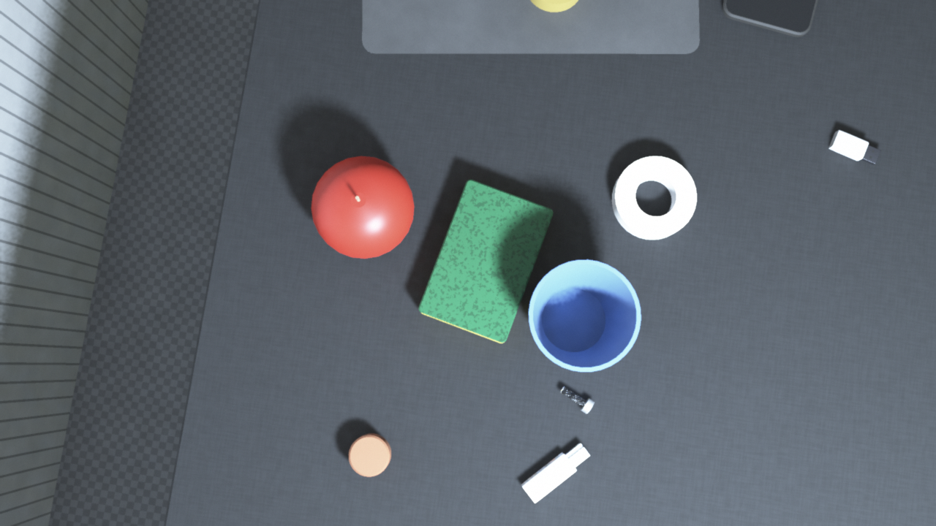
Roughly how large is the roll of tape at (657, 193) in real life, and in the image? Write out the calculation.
Actual size ~ 6.6 cm
Endpoints: (624, 227), (683, 168)
Apparent size = sqrt((683 - 624)**2 + (227 - 168)**2) = 83 px
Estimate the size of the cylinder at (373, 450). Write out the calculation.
Actual size ~ 3.2 cm
Endpoints: (354, 470), (385, 439)
Apparent size = sqrt((385 - 354)**2 + (470 - 439)**2) = 44 px
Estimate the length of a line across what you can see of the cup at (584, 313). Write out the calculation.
Actual size ~ 8.0 cm
Endpoints: (584, 260), (584, 371)
Apparent size = 371 - 260 = 111 px
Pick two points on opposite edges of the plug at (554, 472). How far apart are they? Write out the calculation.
Actual size ~ 5.4 cm
Endpoints: (528, 493), (584, 449)
Apparent size = sqrt((584 - 528)**2 + (493 - 449)**2) = 71 px
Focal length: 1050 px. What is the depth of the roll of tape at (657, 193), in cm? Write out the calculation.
Distance = focal length * actual size / apparent size = 1050 * 6.6 / 83 = 83.5 cm
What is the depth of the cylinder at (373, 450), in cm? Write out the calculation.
Distance = focal length * actual size / apparent size = 1050 * 3.2 / 44 = 76.4 cm
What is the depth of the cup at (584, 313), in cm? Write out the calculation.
Distance = focal length * actual size / apparent size = 1050 * 8.0 / 111 = 75.7 cm
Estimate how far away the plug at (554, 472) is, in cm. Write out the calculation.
Distance = focal length * actual size / apparent size = 1050 * 5.4 / 71 = 79.9 cm
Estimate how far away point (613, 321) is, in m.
0.800
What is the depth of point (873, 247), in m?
0.830
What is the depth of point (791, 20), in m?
0.839
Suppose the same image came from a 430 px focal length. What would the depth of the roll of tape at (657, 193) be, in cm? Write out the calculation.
Distance = focal length * actual size / apparent size = 430 * 6.6 / 83 = 34.2 cm
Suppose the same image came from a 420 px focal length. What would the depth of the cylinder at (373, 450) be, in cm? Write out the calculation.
Distance = focal length * actual size / apparent size = 420 * 3.2 / 44 = 30.5 cm
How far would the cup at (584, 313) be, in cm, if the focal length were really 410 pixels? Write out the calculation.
Distance = focal length * actual size / apparent size = 410 * 8.0 / 111 = 29.5 cm
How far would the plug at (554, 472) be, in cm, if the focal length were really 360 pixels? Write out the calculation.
Distance = focal length * actual size / apparent size = 360 * 5.4 / 71 = 27.4 cm
